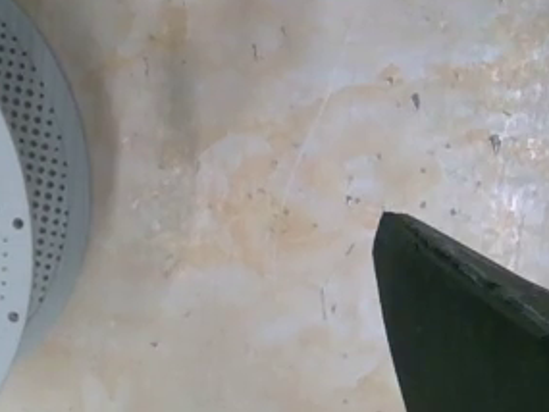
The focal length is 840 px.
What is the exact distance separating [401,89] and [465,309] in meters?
0.18

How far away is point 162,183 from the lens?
305 mm

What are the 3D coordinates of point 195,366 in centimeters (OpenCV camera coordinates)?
(-3.1, 6.1, 32.5)

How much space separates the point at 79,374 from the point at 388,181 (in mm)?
140

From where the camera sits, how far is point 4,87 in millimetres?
258

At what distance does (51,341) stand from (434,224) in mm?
152

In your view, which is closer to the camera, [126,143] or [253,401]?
[126,143]

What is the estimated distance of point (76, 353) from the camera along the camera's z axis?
1.069 ft

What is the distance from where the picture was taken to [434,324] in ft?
0.42

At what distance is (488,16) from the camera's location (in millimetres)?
283

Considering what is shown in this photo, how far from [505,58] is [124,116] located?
5.21 inches

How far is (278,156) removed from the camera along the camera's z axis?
0.985ft

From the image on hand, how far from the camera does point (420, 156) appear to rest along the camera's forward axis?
0.30 metres

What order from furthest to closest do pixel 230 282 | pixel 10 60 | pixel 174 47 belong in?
pixel 230 282
pixel 174 47
pixel 10 60

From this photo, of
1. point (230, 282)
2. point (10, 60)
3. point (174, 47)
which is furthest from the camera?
point (230, 282)

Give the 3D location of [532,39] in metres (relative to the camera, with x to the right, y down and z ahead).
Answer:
(0.084, -0.056, 0.285)

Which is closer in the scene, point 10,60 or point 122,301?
point 10,60

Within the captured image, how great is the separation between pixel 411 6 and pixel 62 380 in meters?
0.19

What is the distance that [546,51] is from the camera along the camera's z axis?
0.937ft

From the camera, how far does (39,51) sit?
282mm

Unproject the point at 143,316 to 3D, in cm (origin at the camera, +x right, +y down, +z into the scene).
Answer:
(-5.1, 4.2, 32.0)

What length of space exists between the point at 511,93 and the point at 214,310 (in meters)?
0.13

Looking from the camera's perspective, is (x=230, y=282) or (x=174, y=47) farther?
(x=230, y=282)
